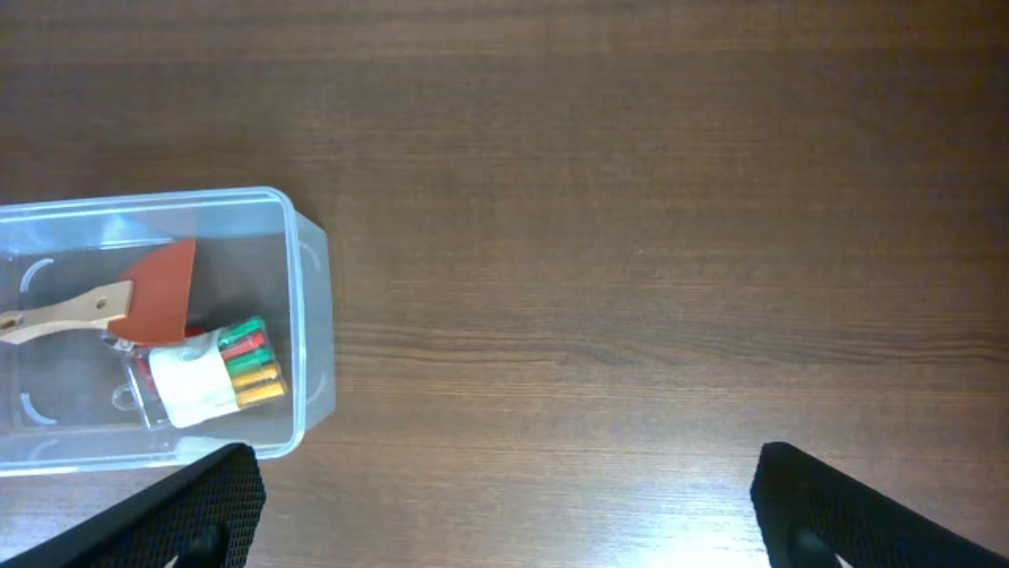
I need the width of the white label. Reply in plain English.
About 53 mm, judging by the image.
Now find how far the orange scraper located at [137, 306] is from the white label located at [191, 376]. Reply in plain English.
~84 mm
